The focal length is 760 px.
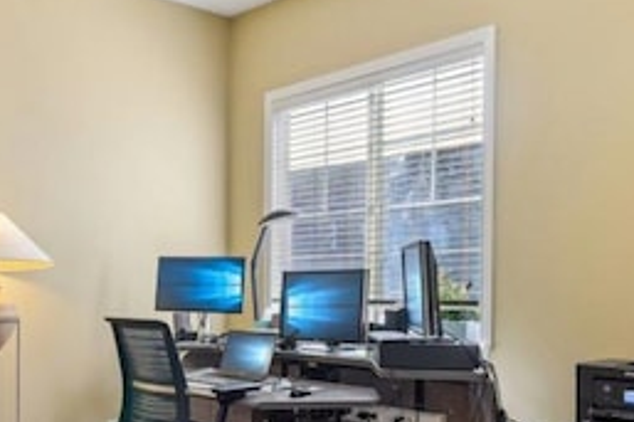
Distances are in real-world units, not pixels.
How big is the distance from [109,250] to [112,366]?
70 cm

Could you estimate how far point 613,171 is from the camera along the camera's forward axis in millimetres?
3430

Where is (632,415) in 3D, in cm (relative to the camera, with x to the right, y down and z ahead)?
(110, 74, 278)

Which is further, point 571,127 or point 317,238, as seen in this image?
point 317,238

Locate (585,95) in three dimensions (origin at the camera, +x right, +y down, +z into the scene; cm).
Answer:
(113, -48, 354)

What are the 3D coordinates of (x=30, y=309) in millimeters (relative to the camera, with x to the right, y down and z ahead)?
(-1603, 551, 4008)

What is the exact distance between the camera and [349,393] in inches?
129

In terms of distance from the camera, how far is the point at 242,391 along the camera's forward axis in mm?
3095

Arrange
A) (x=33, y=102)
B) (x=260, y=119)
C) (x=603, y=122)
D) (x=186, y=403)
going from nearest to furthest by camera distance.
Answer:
(x=186, y=403), (x=603, y=122), (x=33, y=102), (x=260, y=119)

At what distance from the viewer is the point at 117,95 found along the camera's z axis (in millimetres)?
4540

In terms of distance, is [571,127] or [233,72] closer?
[571,127]

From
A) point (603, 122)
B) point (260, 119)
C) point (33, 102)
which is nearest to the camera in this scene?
point (603, 122)

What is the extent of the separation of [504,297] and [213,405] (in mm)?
1487

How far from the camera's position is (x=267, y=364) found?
3554 millimetres

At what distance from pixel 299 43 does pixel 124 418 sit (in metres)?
2.62

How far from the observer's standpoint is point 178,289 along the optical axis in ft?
13.7

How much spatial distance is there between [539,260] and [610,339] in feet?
1.51

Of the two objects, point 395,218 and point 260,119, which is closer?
point 395,218

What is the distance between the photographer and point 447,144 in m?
4.02

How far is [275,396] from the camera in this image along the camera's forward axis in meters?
3.11

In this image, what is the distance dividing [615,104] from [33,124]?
2889 millimetres

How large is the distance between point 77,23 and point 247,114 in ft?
4.14

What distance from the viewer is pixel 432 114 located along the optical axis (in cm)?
411
